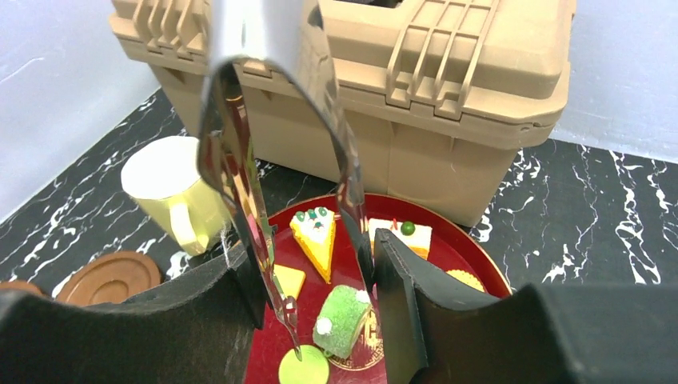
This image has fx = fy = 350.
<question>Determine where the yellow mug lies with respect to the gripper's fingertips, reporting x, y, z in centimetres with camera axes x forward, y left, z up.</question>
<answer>(16.5, 15.3, 2.8)</answer>
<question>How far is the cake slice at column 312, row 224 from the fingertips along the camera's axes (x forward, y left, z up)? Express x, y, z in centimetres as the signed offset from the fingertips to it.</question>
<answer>(21.2, 2.1, -1.2)</answer>
